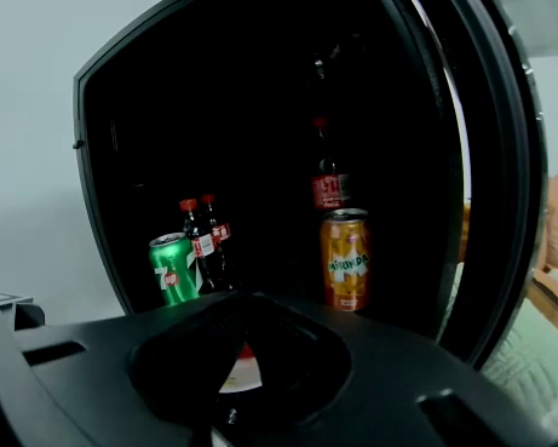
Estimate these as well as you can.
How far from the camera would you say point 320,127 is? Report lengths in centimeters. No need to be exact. 24
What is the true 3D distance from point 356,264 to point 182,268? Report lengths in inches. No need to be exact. 8
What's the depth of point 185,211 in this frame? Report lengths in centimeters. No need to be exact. 27
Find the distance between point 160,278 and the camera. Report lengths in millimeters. 206
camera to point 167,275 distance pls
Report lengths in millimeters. 206
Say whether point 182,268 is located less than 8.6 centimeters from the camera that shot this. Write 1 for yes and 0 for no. 0
